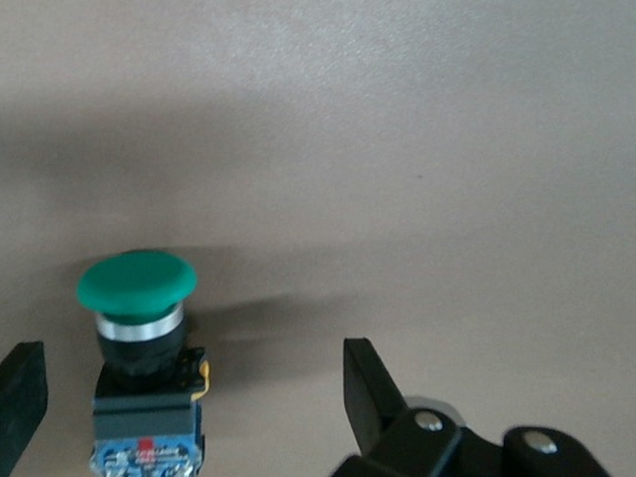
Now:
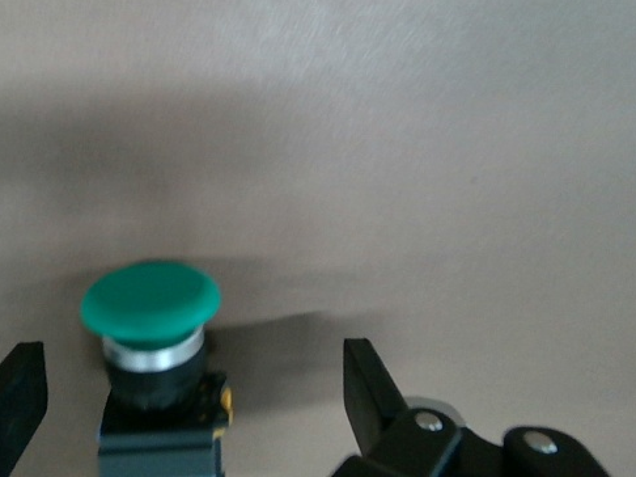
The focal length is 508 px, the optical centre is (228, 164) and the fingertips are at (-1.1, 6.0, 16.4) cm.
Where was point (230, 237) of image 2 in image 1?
[208, 229]
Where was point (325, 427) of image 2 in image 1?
[296, 398]
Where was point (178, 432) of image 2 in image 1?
[161, 394]
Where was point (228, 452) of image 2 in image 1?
[209, 419]
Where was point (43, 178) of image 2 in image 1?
[43, 180]
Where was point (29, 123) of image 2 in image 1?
[31, 133]
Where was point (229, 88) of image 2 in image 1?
[204, 99]
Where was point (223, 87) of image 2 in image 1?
[199, 98]
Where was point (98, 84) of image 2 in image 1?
[90, 98]
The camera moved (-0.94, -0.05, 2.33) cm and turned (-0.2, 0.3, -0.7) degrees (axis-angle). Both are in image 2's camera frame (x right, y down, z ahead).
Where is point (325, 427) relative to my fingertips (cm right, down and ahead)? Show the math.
Same point in image 1: (296, 398)
Lens distortion: small
Without the rotation = (296, 398) rotated by (0.2, -0.3, 0.7) degrees = (290, 396)
Shift in x = 290 − 325 = -35 px
Pixels from centre = 290 − 228 = 62 px
Depth = (focal length × move right − pixels from centre × move ahead) / shift = (508 × (-0.94) − 62 × 2.33) / (-35) = (-477.52 − 144.46) / (-35) = -621.98 / (-35) = 17.8 cm
Right of the camera = (x − centre x) × depth / focal length = (325 − 228) × 17.8 / 508 = 3.4 cm
Down from the camera = (y − centre y) × depth / focal length = (427 − 164) × 17.8 / 508 = 9.2 cm
Offset = (right, down, depth) − fingertips = (3.4, 9.2, 17.8) − (-1.1, 6.0, 16.4) = (4.5, 3.2, 1.4) cm
Between the fingers? no
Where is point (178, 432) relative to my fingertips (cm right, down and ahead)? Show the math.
Same point in image 1: (161, 394)
Lens distortion: small
Without the rotation = (161, 394) rotated by (0.2, -0.3, 0.7) degrees = (156, 391)
Shift in y = 391 − 432 = -41 px
Pixels from centre = 391 − 164 = 227 px
Depth = (focal length × move down − pixels from centre × move ahead) / shift = (508 × (-0.05) − 227 × 2.33) / (-41) = (-25.4 − 528.91) / (-41) = -554.31 / (-41) = 13.5 cm
Right of the camera = (x − centre x) × depth / focal length = (178 − 228) × 13.5 / 508 = -1.3 cm
Down from the camera = (y − centre y) × depth / focal length = (432 − 164) × 13.5 / 508 = 7.1 cm
Offset = (right, down, depth) − fingertips = (-1.3, 7.1, 13.5) − (-1.1, 6.0, 16.4) = (-0.2, 1.1, -2.9) cm
Between the fingers? maybe
